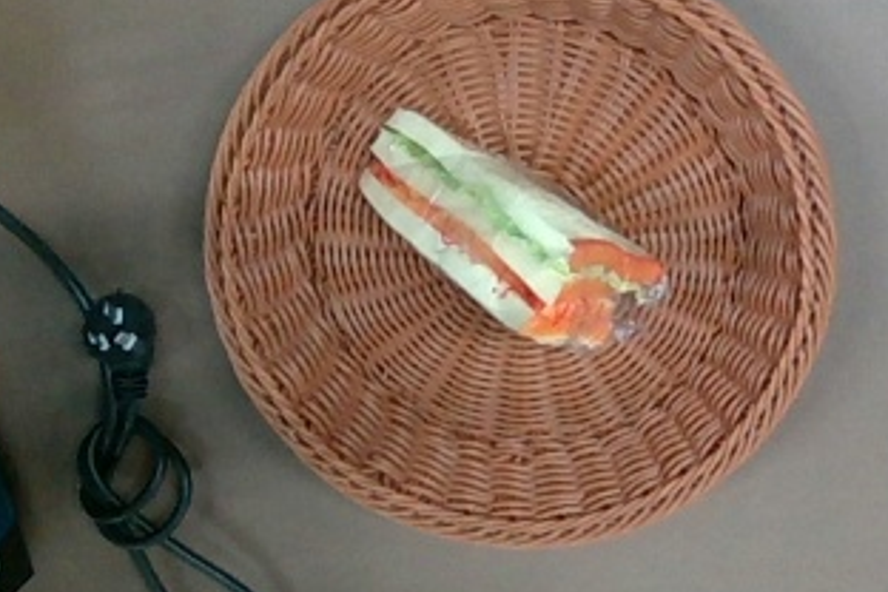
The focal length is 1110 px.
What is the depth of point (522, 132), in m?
0.54
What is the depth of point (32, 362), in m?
0.59
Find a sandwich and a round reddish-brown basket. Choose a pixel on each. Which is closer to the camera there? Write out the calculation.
Sandwich: pixel (499, 231), depth ≈ 47.3 cm
Round reddish-brown basket: pixel (300, 340), depth ≈ 54.9 cm
Compare the depths: 47.3 < 54.9
Closer: sandwich
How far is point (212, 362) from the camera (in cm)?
58.4
